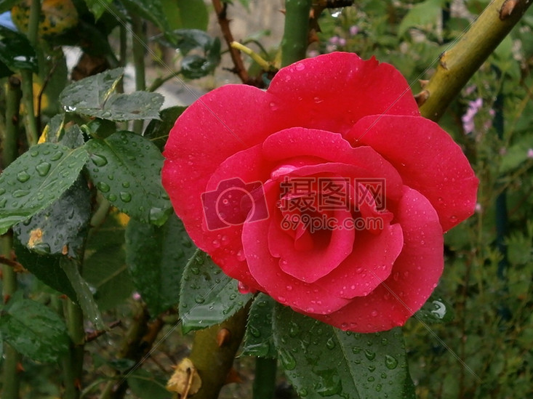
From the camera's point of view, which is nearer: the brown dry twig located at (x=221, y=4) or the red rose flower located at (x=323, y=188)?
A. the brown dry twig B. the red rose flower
B
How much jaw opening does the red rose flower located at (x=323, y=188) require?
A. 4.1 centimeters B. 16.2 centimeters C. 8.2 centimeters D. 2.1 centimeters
C
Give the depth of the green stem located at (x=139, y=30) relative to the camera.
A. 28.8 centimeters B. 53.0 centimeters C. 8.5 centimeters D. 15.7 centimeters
B
